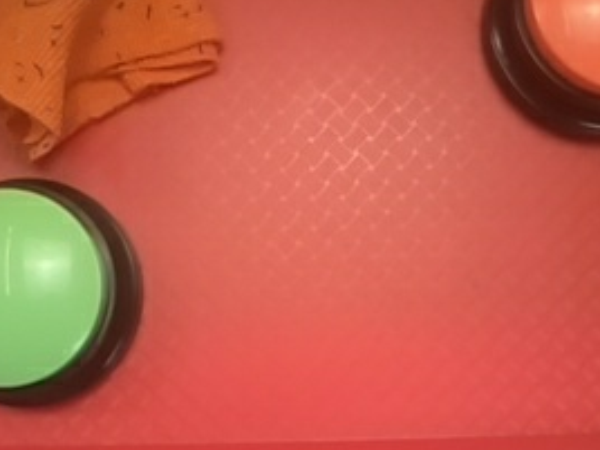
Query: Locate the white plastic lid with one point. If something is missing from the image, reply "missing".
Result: missing
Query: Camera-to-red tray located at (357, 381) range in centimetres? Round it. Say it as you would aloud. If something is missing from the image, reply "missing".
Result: Twenty-nine centimetres
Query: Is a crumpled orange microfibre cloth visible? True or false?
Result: True
